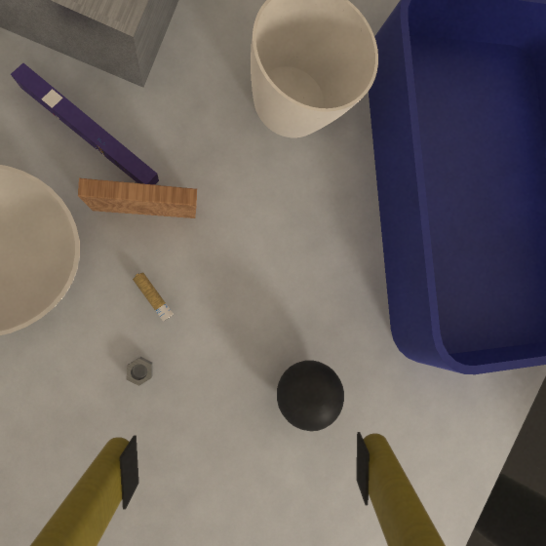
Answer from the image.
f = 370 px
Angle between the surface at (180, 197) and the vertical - 90°
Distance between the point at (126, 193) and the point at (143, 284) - 7.5 cm
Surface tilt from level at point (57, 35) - 90°
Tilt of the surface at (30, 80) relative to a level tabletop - 0°
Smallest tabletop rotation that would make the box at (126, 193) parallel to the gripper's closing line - 2°
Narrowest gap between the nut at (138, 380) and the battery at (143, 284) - 3.4 cm
